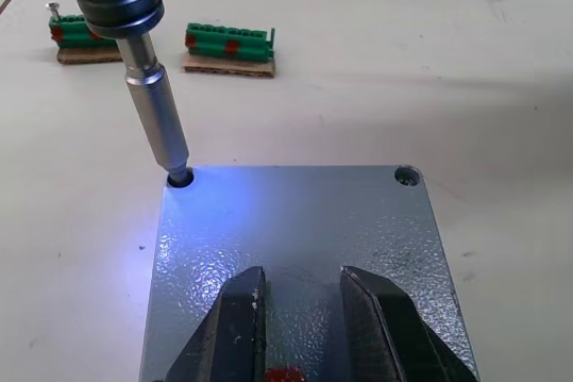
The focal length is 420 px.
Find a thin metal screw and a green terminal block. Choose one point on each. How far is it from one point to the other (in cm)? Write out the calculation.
Thin metal screw: at (55, 13), depth ≈ 22.5 cm
Green terminal block: at (204, 39), depth ≈ 22.6 cm
Gap in the image plane ≈ 8.3 cm
Depth gap = 22.6 − 22.5 = 0.1 cm
Total distance = √(gap in the image plane² + depth gap²) = √(8.3² + 0.1²) = 8.3 cm
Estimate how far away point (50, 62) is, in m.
0.237
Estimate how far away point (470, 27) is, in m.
0.270
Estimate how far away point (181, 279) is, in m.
0.105
